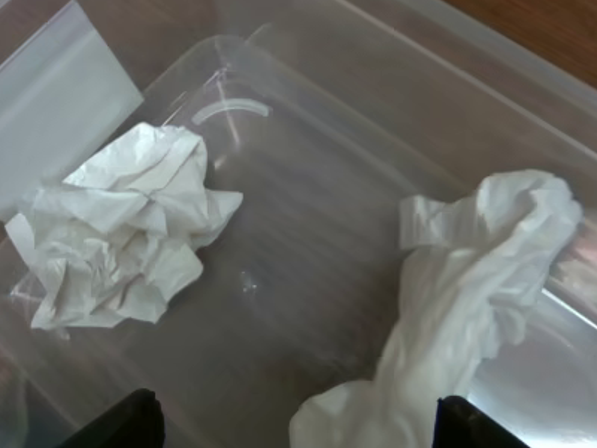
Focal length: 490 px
**am I lined up on the white napkin at x=108, y=229 to within 50 millimeters
(yes/no)**
no

**Work out how far the white napkin at x=108, y=229 is from the camera's viewpoint. Reply in plain English.**
Seen from the camera, the white napkin at x=108, y=229 lies at a depth of 156 millimeters.

